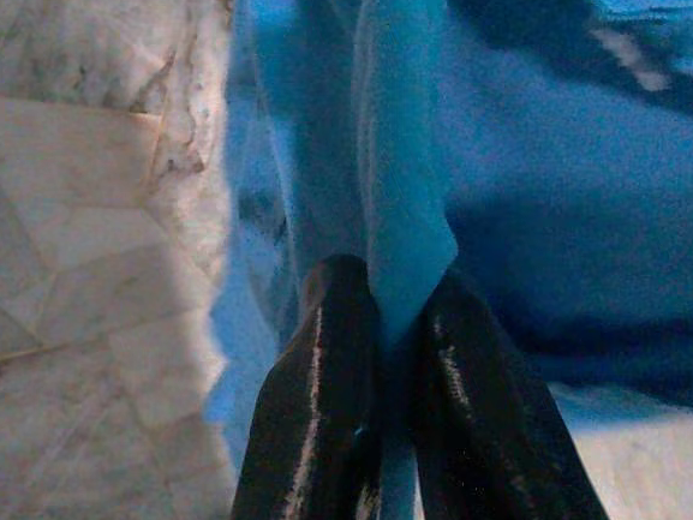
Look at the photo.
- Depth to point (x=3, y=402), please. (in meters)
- Approximately 0.643 meters
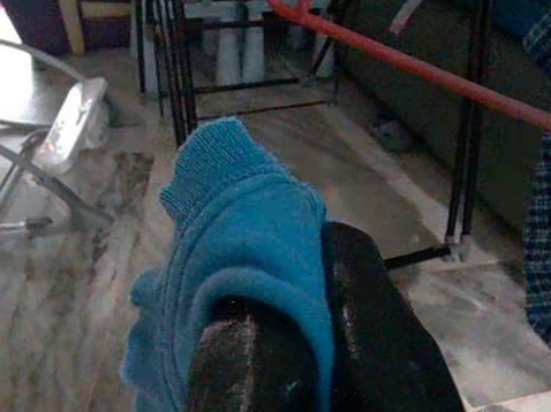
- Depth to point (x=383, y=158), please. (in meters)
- Approximately 1.310 meters
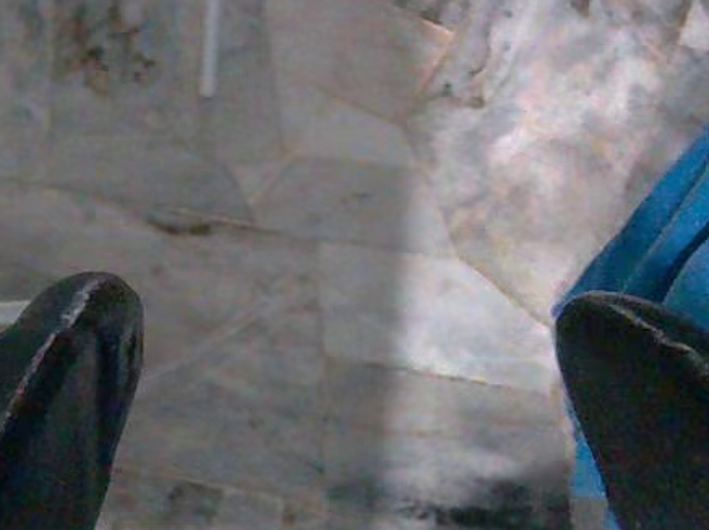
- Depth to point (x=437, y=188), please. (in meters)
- Approximately 0.875 meters
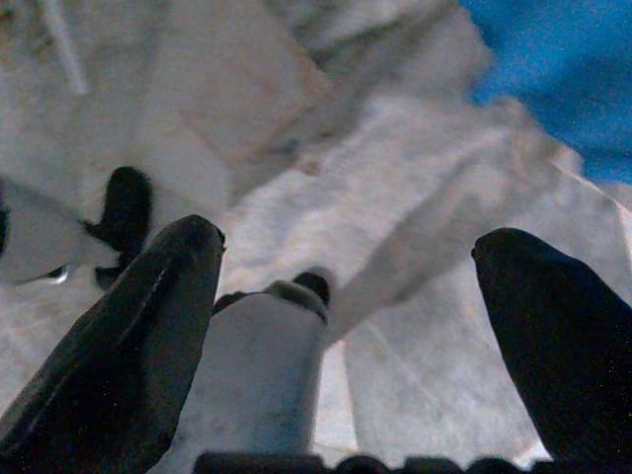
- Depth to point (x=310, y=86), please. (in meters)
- Approximately 0.610 meters
